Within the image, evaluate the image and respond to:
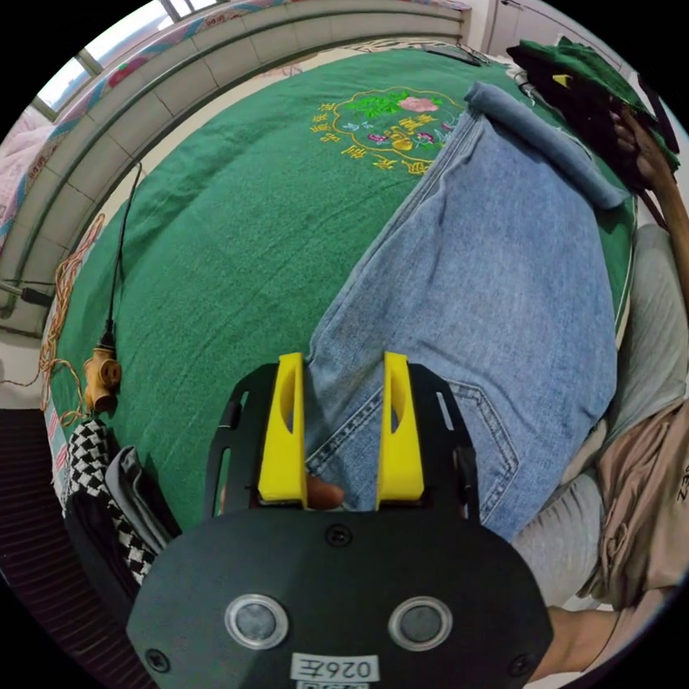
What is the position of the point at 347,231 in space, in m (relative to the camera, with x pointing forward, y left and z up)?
(0.271, -0.003, 0.142)

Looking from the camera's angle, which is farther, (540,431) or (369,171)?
(369,171)

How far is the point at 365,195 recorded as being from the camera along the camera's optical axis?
0.28 meters

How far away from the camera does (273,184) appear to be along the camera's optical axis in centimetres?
30.5

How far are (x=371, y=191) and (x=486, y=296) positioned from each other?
0.21 metres

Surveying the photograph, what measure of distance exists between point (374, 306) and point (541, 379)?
207 mm

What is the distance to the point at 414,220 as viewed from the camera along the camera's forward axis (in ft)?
0.82

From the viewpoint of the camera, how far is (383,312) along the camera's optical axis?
24.0 centimetres

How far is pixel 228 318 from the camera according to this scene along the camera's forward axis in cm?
27.3

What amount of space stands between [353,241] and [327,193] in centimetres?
9.6

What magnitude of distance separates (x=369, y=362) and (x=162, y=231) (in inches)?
18.15

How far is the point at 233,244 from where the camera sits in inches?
11.55

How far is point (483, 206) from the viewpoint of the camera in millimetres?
255

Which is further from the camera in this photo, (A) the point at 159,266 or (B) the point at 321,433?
(A) the point at 159,266

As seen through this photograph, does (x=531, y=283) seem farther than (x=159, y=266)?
No

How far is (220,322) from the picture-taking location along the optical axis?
0.899 ft

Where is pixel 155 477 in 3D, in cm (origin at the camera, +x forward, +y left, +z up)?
(26.2, 31.6, -21.2)

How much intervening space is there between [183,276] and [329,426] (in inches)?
12.34

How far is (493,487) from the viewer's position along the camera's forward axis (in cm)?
17.9

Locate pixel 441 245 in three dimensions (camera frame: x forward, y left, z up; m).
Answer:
(0.248, -0.115, 0.120)

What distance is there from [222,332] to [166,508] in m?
0.32
